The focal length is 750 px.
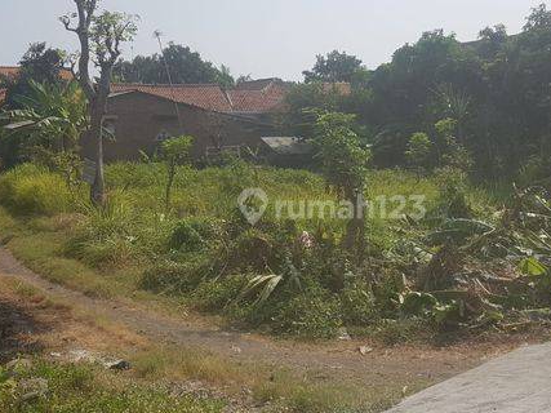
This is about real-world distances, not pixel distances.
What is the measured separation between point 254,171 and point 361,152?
8.52m

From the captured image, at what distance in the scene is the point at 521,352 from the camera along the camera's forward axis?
701 cm

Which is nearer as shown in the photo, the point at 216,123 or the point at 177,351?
the point at 177,351

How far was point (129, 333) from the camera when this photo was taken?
8.69m

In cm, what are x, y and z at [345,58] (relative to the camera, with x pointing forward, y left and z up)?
(5701, -530, 1122)

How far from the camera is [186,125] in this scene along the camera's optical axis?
29.1 m

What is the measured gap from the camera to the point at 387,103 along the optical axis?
28216mm

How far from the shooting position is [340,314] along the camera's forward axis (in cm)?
903

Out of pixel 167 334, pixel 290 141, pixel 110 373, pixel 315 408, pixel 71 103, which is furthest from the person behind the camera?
pixel 290 141

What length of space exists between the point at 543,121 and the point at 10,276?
626 inches

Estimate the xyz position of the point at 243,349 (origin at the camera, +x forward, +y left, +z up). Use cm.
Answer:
(828, 35, -156)

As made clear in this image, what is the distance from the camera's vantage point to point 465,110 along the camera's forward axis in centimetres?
2345

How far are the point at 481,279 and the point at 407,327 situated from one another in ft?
4.88

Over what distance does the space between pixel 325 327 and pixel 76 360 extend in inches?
111

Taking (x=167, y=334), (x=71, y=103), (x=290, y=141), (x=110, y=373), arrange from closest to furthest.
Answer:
(x=110, y=373), (x=167, y=334), (x=71, y=103), (x=290, y=141)

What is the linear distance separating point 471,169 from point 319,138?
11.9 metres

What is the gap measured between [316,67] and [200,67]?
8.70 m

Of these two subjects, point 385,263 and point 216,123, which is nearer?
point 385,263

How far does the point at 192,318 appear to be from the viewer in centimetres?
962

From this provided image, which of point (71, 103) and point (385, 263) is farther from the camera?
point (71, 103)

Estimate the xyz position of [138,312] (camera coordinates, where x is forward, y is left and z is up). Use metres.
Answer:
(9.85, 1.75, -1.37)

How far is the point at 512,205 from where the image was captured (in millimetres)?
12096

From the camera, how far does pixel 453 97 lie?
24.0 metres
